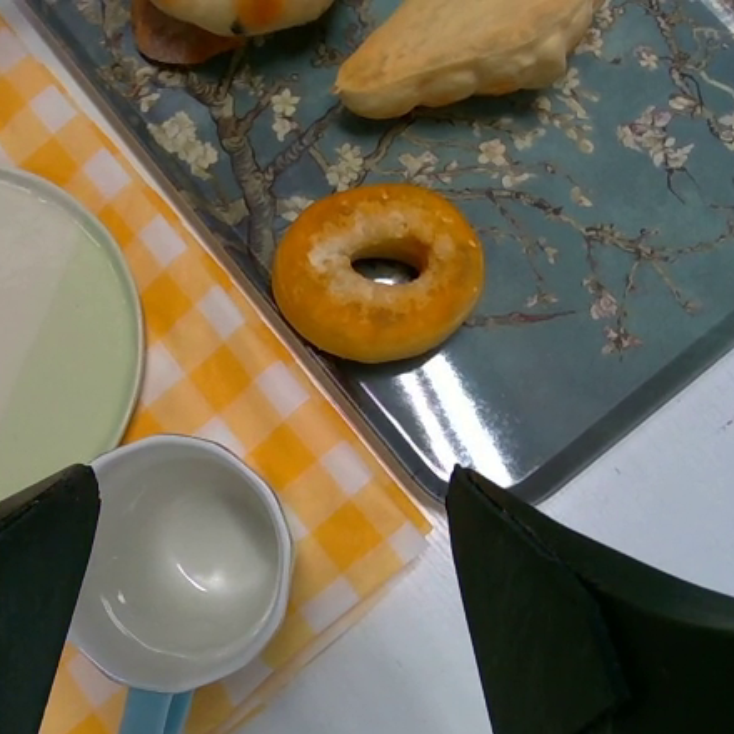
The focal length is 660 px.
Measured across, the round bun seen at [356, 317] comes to 9.6 cm.
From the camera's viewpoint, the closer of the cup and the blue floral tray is the cup.
